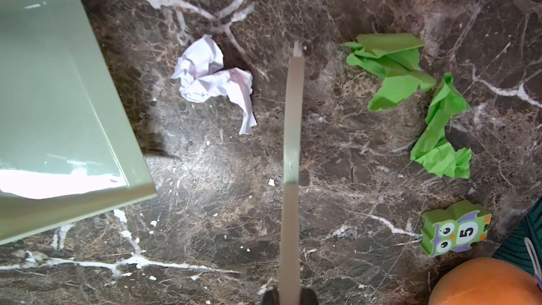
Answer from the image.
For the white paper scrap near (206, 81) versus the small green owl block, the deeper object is the small green owl block.
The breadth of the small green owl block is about 7 cm.
